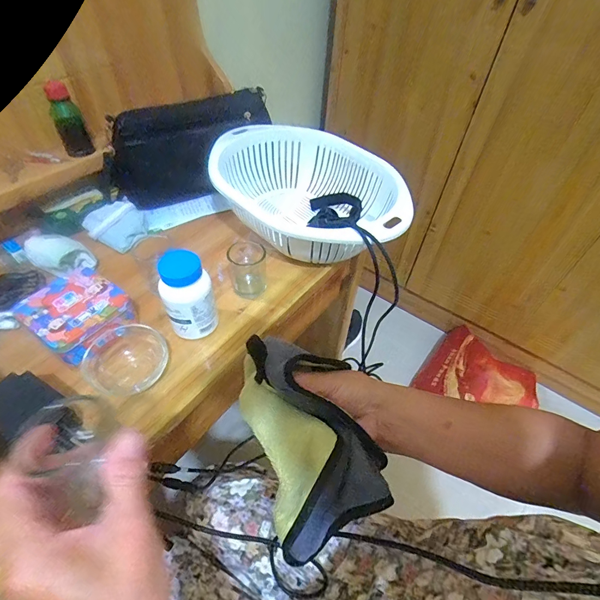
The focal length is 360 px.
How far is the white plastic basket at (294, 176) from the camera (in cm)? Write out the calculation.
Edge pixels: (215, 140), (403, 234)
True size ≈ 33.7 cm
Apparent size = √((403 − 215)² + (234 − 140)²) = 210 px
Depth = focal length × true size / apparent size = 360 × 33.7 / 210 = 57.8 cm
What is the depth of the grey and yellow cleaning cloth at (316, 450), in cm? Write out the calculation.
Edge pixels: (253, 335), (316, 555)
True size ≈ 19.1 cm
Apparent size = √((316 − 253)² + (555 − 335)²) = 229 px
Depth = focal length × true size / apparent size = 360 × 19.1 / 229 = 30.0 cm
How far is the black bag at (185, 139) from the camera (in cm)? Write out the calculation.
Edge pixels: (105, 154), (270, 123)
True size ≈ 29.5 cm
Apparent size = √((270 − 105)² + (154 − 123)²) = 168 px
Depth = focal length × true size / apparent size = 360 × 29.5 / 168 = 63.2 cm
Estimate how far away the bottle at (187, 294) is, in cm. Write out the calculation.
Edge pixels: (177, 248), (195, 340)
True size ≈ 11.3 cm
Apparent size = √((195 − 177)² + (340 − 248)²) = 94 px
Depth = focal length × true size / apparent size = 360 × 11.3 / 94 = 43.3 cm
